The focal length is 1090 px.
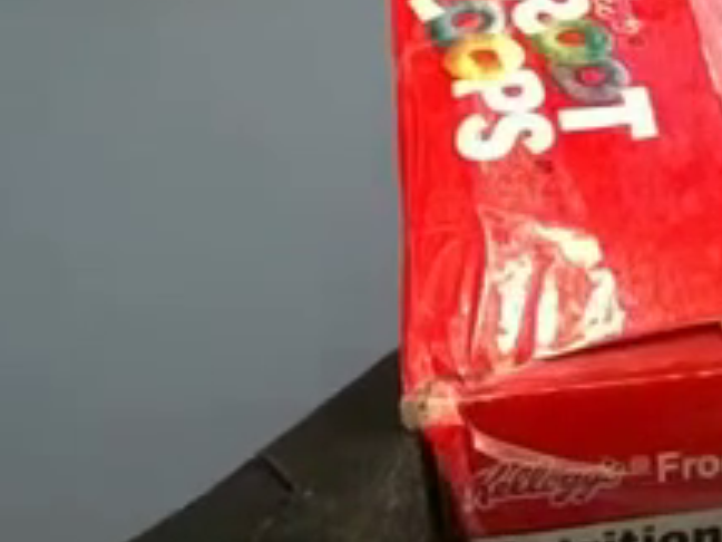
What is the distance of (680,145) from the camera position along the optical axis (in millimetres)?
83

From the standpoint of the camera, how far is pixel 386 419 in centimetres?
8.4

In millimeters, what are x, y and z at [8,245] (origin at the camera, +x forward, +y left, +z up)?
(278, 81, 7)

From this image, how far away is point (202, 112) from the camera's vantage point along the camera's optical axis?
0.986 ft

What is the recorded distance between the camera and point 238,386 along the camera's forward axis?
9.53 inches

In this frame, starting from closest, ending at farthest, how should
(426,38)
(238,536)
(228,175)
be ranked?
(238,536) → (426,38) → (228,175)

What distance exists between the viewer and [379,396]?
0.088 meters

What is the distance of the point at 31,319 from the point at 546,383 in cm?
20.7

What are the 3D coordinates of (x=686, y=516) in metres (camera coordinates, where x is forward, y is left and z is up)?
(0.086, -0.026, -0.020)

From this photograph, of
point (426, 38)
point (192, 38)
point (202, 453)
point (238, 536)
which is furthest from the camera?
point (192, 38)

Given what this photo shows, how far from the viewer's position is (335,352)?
0.801 ft

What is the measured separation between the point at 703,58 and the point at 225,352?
0.174 meters

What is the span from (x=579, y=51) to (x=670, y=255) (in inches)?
0.91

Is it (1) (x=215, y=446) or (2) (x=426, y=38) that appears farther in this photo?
(1) (x=215, y=446)

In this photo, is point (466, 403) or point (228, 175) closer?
point (466, 403)

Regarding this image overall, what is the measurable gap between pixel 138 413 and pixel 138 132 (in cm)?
8.8

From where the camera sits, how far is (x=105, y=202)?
283mm

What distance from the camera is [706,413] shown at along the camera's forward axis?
75 mm

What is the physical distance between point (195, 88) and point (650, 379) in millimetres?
251

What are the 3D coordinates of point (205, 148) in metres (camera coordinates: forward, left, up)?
(0.292, 0.038, 0.032)

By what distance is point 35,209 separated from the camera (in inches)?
11.21

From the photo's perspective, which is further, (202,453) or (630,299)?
(202,453)
